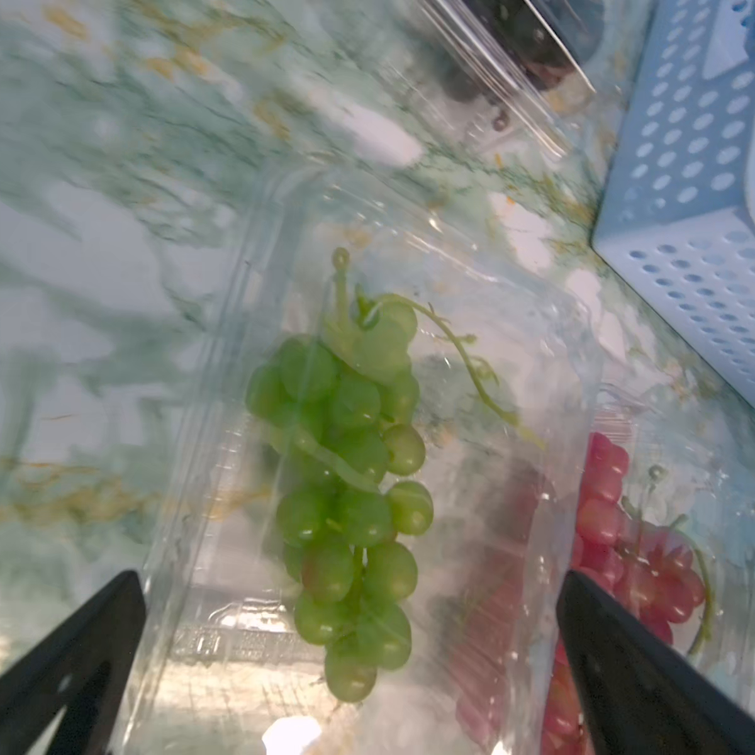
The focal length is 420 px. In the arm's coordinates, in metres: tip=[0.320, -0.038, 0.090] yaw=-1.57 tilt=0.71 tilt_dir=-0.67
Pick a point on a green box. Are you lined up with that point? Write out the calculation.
Green box: at (216, 458)
Going straight down, the gripper lands at: (245, 505)
Error right in the image: about -0.011 m
Error up in the image: about 0.017 m
Image right, in the arm's axes = (cos(yaw), sin(yaw)) = (cos(-1.57), sin(-1.57)) = (0.001, -1.000)
Image up, in the arm's axes = (-sin(yaw), cos(yaw)) = (1.000, 0.001)
Move = error right * image right + error up * image up = -0.011 * (0.001, -1.000) + 0.017 * (1.000, 0.001) = (0.017, 0.011) m
Target = tip + move = (0.320, -0.038) + (0.017, 0.011) = (0.337, -0.027) m
Length of the move = sqrt(0.017^2 + 0.011^2) = 0.02025 m
Lined up (within 0.02 m)? 0.02025 >= 0.02, so no
